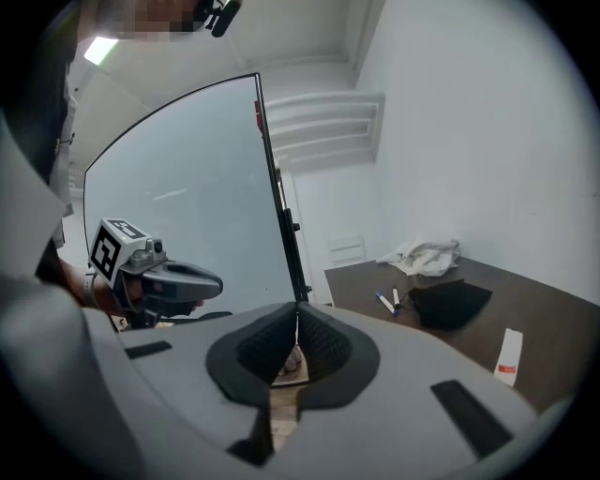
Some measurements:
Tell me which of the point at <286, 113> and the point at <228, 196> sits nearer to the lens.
the point at <228, 196>

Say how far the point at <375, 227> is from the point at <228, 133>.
150.6 centimeters

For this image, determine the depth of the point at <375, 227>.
142.0 centimeters

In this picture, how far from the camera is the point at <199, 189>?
39.0 centimeters

